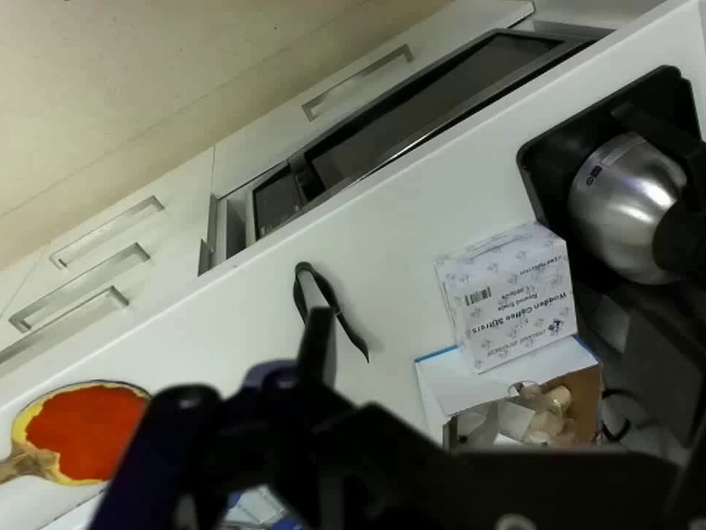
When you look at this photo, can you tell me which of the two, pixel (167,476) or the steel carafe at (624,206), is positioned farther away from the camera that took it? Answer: The steel carafe at (624,206)
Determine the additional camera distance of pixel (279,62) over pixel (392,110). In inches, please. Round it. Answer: 14 in
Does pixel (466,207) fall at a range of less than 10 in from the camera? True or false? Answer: False
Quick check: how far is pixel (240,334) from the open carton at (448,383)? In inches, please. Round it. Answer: 11 in
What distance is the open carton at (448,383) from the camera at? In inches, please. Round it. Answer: 28 in
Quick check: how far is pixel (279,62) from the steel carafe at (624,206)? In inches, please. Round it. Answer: 36 in
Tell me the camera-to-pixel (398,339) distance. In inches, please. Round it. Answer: 29 in
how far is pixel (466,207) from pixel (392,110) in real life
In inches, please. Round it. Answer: 12 in
